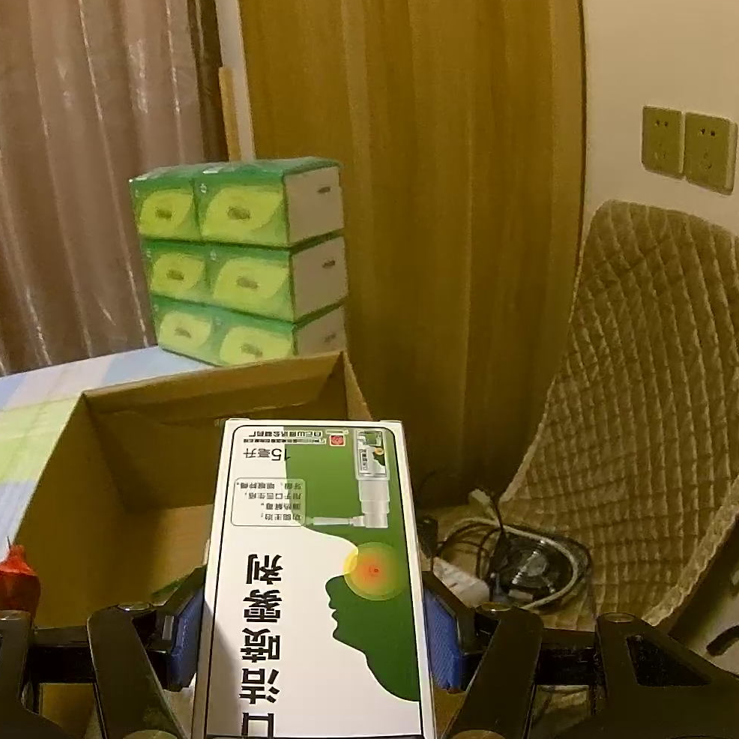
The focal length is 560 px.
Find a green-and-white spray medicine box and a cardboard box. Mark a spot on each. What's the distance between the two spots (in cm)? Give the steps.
Green-and-white spray medicine box: at (312, 628), depth ≈ 11.8 cm
Cardboard box: at (117, 519), depth ≈ 45.1 cm
Offset in the image plane ≈ 16.4 cm
Depth offset = 45.1 − 11.8 = 33.3 cm
Total distance = √(offset in the image plane² + depth offset²) = √(16.4² + 33.3²) = 37.1 cm
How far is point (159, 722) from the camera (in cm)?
6.2
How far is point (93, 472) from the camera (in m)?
0.414
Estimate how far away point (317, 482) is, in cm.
14.4
